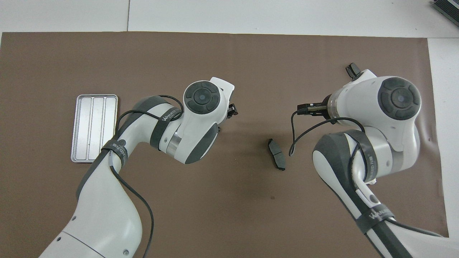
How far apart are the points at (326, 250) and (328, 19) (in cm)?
84.2
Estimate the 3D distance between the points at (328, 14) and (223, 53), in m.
0.436
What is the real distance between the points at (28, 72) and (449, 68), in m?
1.568
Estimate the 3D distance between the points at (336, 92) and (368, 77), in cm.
7.6
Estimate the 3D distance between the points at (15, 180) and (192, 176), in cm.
60.9
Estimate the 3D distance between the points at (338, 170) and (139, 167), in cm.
66.9
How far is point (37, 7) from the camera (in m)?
0.955
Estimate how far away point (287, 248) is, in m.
0.827
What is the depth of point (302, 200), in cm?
85.4
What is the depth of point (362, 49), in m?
0.927
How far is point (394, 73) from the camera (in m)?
0.919
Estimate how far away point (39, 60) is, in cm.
92.3
